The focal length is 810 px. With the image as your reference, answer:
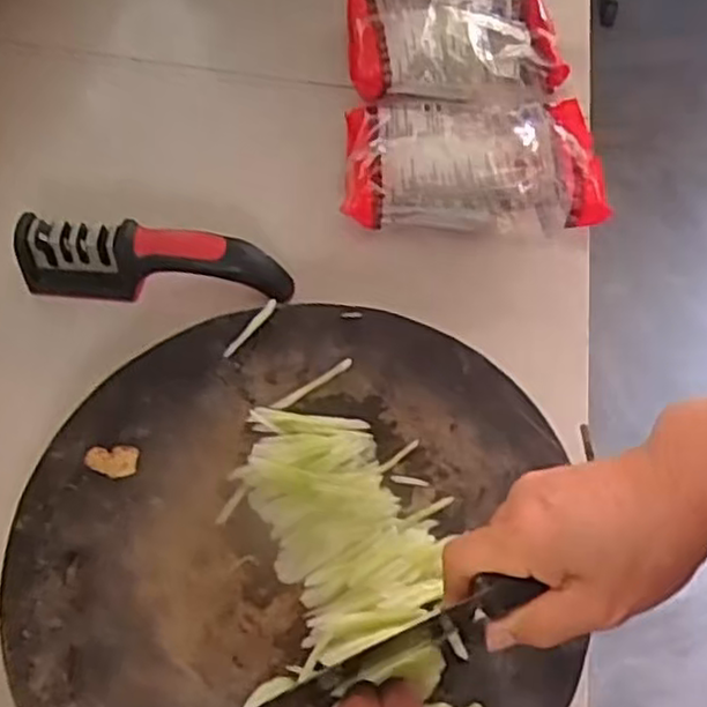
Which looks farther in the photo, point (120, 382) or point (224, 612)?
point (120, 382)

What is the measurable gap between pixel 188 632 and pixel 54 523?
0.339 ft

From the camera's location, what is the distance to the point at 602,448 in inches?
51.40

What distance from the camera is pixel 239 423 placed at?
0.52 metres

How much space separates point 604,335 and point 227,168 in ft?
2.96

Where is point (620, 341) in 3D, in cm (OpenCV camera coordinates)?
(46.1, -2.1, 139.3)

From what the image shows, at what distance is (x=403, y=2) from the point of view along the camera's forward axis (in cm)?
73.2

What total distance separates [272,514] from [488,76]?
439 millimetres

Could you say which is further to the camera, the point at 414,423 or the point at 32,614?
the point at 414,423

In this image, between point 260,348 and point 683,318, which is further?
point 683,318

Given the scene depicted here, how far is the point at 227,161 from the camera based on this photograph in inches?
27.41

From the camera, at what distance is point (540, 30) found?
76.5 centimetres

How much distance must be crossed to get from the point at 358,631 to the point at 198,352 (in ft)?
0.70

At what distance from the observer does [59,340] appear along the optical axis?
2.046 feet

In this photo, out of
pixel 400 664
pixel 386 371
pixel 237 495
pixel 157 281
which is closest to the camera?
pixel 400 664

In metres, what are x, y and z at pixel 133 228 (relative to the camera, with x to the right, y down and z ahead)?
(-0.157, -0.090, 0.582)

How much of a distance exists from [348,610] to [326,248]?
293 mm

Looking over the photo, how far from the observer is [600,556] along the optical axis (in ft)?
1.16

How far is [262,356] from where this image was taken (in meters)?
0.54

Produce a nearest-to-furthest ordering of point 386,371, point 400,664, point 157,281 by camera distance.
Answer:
point 400,664 < point 386,371 < point 157,281

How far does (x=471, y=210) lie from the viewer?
63.3 cm

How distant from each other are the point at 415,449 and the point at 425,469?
14 mm

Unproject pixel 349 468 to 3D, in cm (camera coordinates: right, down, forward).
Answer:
(-0.2, 6.9, 49.1)
